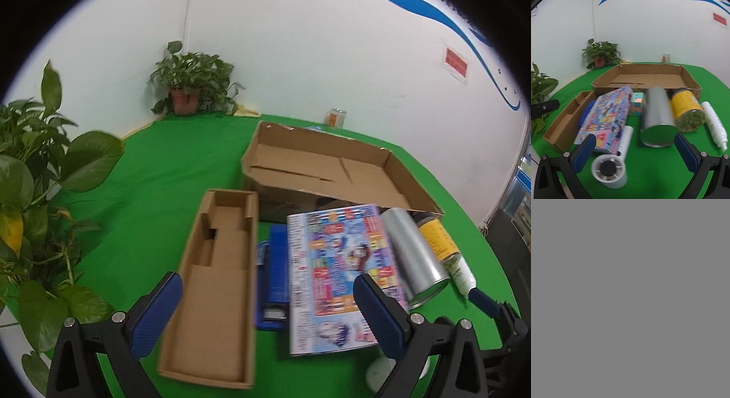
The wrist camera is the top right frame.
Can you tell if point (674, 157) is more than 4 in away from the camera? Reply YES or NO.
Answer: YES
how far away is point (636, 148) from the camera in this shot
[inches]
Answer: 8.7 in.
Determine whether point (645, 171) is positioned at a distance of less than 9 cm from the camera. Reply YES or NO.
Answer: NO
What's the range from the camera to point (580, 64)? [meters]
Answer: It's roughly 0.951 m from the lens.
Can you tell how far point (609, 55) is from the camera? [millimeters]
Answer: 1009 mm from the camera.
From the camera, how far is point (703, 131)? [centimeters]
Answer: It's about 21.2 cm away.
